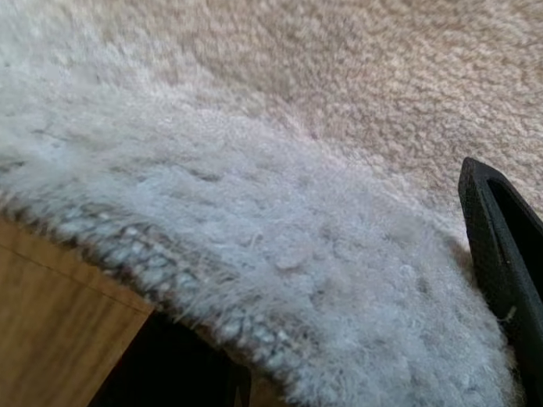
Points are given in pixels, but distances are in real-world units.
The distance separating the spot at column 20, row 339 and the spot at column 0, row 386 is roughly 2.4 centimetres.
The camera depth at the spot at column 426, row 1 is 18.8 centimetres.
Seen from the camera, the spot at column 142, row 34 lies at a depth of 20.6 centimetres.
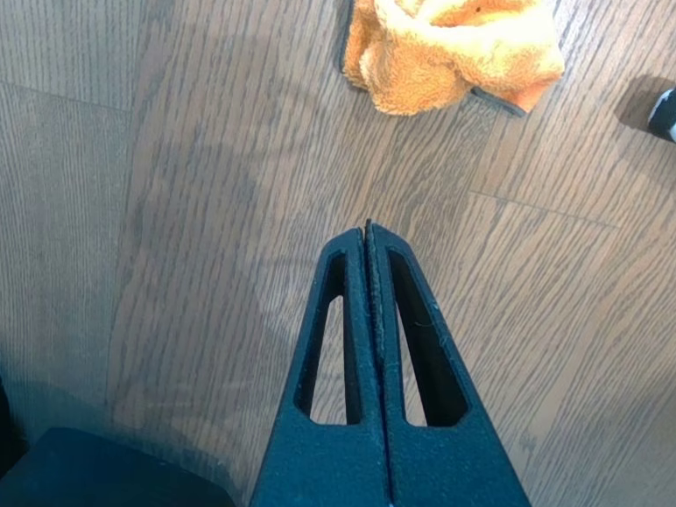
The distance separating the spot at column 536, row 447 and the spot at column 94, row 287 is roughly 42.6 centimetres.
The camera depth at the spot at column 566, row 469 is 54.4 centimetres.
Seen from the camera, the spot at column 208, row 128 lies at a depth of 41.2 centimetres.
